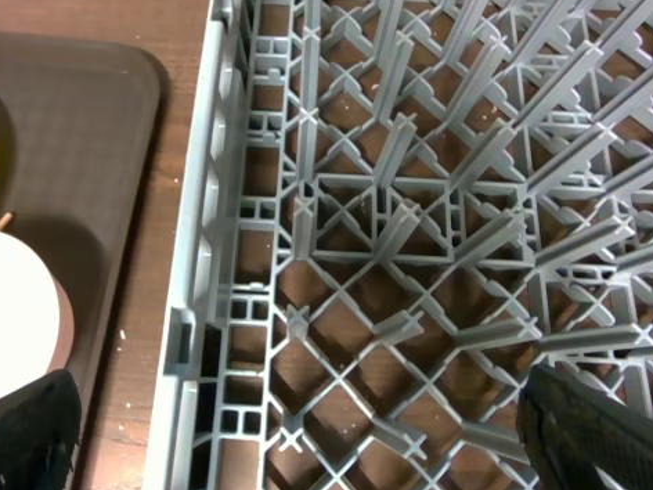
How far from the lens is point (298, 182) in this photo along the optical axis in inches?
12.29

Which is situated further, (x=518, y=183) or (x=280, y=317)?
(x=518, y=183)

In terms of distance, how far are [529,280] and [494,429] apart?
99 millimetres

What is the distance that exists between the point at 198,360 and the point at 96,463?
11.4cm

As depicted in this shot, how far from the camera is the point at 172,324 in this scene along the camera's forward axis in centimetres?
19.7

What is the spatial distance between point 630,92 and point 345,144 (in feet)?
0.619

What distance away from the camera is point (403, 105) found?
0.344 meters

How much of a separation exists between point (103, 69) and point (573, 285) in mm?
377

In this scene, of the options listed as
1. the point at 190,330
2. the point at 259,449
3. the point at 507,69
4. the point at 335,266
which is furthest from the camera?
the point at 507,69

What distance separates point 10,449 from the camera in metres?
0.070

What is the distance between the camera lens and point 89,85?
335 mm

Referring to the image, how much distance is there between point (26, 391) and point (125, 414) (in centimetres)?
22.4

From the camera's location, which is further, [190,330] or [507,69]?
[507,69]

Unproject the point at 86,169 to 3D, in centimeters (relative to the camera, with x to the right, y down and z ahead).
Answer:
(-17.6, -5.5, 31.5)

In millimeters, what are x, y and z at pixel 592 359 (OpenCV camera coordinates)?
(164, 70, 289)

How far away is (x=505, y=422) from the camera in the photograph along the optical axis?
0.284 m

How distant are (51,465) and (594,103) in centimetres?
39.7

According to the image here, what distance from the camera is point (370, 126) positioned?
333mm

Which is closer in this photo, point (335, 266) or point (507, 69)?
point (335, 266)

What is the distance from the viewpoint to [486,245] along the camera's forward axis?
0.266m

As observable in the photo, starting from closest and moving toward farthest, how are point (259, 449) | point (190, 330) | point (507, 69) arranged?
point (190, 330), point (259, 449), point (507, 69)

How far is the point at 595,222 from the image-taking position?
31.7cm

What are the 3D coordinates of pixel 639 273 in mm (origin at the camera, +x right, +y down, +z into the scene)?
(209, 19, 316)
